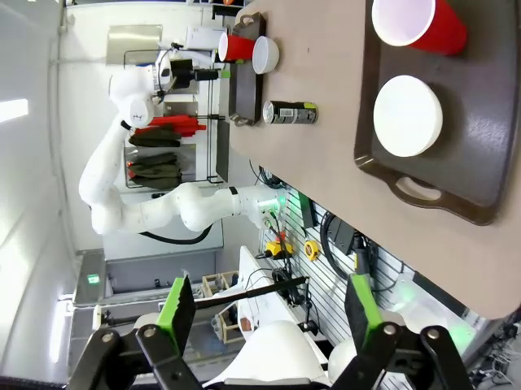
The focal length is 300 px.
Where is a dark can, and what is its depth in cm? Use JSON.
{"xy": [279, 113], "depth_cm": 60.7}
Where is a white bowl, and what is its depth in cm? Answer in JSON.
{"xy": [266, 53], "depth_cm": 74.7}
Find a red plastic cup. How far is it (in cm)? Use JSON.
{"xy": [396, 18], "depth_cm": 30.5}
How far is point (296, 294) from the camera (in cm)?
108.5
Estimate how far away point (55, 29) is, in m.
2.923
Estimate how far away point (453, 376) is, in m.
0.069
